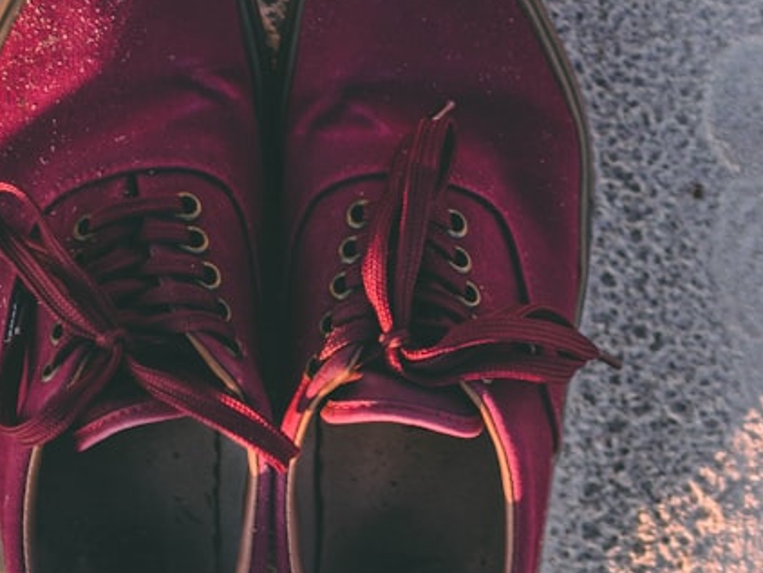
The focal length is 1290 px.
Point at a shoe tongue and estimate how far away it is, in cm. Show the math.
Position in the image: (404, 405)
Edges: (328, 396), (481, 416)
Size in pixels = sqrt((481 - 328)^2 + (416 - 396)^2) = 154 px
Physical size ≈ 4.8 cm
Depth = focal length * physical size / size in pixels = 1290 * 4.8 / 154 = 40.2 cm
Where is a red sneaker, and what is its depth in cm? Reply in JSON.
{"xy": [123, 319], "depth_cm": 42.1}
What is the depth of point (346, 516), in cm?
43.3
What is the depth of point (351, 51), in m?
0.47
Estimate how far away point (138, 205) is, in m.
0.45
